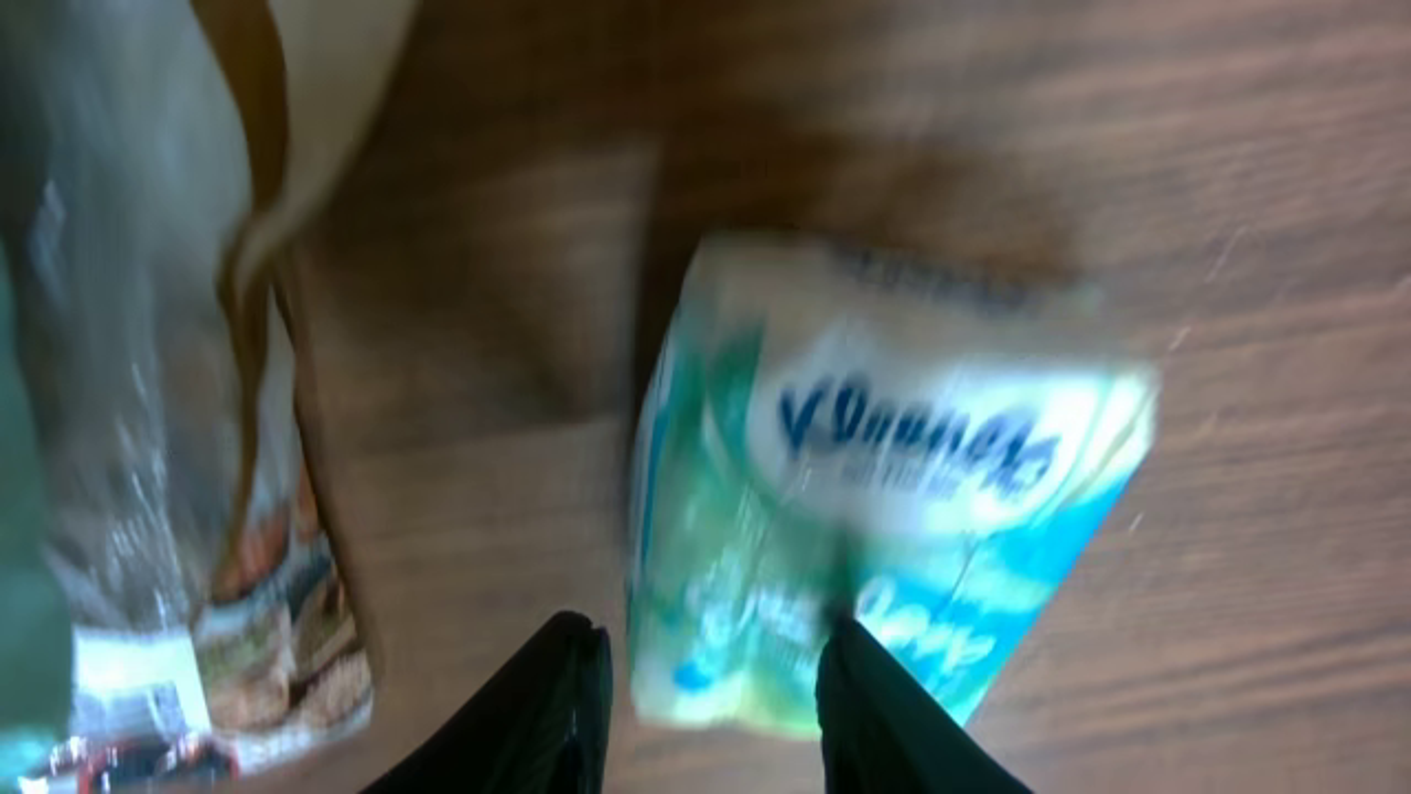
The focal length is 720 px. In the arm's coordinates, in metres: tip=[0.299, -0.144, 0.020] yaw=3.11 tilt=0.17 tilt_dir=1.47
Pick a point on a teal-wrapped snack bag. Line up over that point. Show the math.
Teal-wrapped snack bag: at (898, 411)
Spot straight below the gripper: (700, 636)
Offset right in the picture: about 0.021 m
Offset up in the picture: about 0.039 m
Picture right, in the arm's axes = (cos(yaw), sin(yaw)) = (cos(3.11), sin(3.11)) = (-1.000, 0.032)
Picture up, in the arm's axes = (-sin(yaw), cos(yaw)) = (-0.032, -1.000)
Move = offset right * picture right + offset up * picture up = 0.021 * (-1.000, 0.032) + 0.039 * (-0.032, -1.000) = (-0.022, -0.038) m
Target = tip + move = (0.299, -0.144) + (-0.022, -0.038) = (0.277, -0.182) m
Length of the move = sqrt((-0.022)^2 + (-0.038)^2) = 0.044 m
Already lined up (within 0.02 m)? 0.044 >= 0.02, so no
